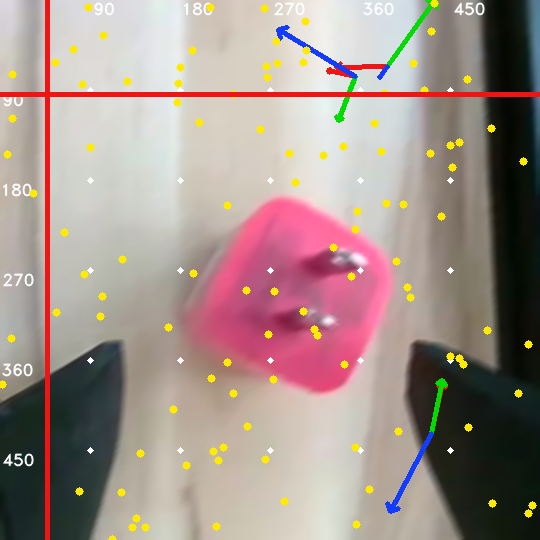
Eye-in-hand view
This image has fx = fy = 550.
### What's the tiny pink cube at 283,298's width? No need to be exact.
3 cm

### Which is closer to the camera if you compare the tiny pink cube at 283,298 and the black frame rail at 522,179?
the tiny pink cube

